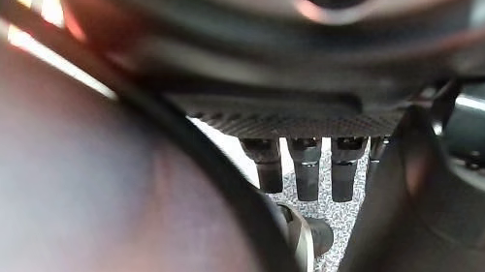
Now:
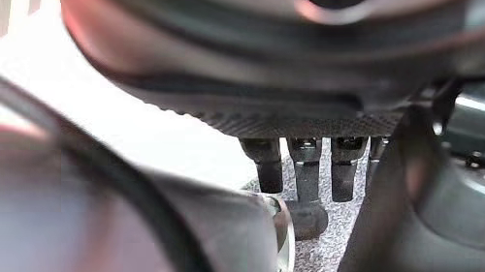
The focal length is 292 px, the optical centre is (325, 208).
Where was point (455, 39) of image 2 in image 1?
on the gripper
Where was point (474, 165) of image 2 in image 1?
on the gripper
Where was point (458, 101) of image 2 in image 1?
on the gripper
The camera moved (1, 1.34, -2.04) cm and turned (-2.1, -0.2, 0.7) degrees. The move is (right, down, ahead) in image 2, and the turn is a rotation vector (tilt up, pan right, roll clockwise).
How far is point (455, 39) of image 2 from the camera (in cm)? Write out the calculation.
Same point in image 1: it moves with the camera, so can't triangulate
Depth ≈ 4.6 cm
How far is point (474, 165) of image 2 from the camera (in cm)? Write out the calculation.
Same point in image 1: it moves with the camera, so can't triangulate
Depth ≈ 5.6 cm
